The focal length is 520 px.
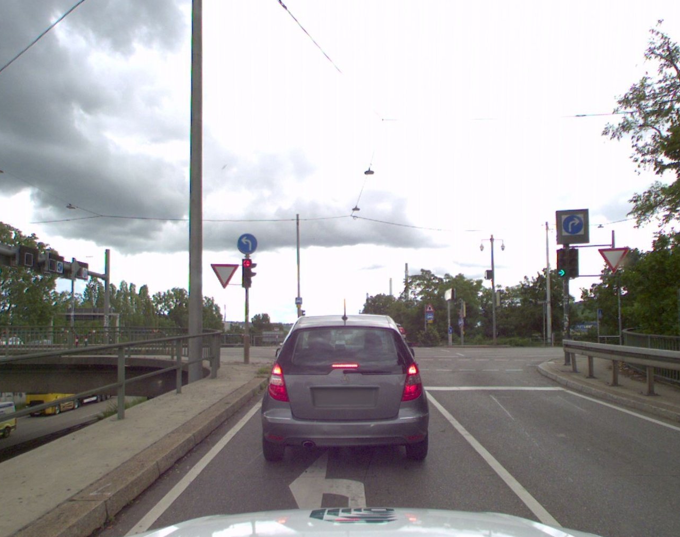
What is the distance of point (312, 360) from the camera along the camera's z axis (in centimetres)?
521

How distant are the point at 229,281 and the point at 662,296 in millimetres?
13064

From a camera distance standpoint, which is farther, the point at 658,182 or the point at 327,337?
the point at 658,182

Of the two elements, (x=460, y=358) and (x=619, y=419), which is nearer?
(x=619, y=419)

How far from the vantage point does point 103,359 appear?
16.8 metres

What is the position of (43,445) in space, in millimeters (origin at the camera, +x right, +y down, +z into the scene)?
(-19606, 11654, 33596)

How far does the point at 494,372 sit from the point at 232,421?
8989mm

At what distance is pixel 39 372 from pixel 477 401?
51.5 feet

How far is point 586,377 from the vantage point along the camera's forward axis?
11.6 meters

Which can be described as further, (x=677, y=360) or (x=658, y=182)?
(x=658, y=182)

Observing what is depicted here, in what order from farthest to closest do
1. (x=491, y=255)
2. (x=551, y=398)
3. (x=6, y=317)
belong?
1. (x=6, y=317)
2. (x=491, y=255)
3. (x=551, y=398)

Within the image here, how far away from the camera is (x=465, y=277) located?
2413 inches

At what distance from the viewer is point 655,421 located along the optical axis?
23.5 feet

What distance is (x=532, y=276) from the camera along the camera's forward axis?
5052cm

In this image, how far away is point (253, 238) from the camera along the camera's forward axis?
15.7 m

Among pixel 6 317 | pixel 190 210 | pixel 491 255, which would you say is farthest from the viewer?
pixel 6 317

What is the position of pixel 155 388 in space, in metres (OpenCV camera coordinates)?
(-6.52, 4.26, 18.10)

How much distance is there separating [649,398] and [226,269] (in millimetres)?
11191

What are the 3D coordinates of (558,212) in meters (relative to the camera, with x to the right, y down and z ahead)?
(6.56, -1.62, 15.54)

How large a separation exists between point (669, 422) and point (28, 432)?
45.4m

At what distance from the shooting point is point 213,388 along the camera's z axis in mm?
9661

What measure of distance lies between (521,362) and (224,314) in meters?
28.0

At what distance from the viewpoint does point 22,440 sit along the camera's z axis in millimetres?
36596
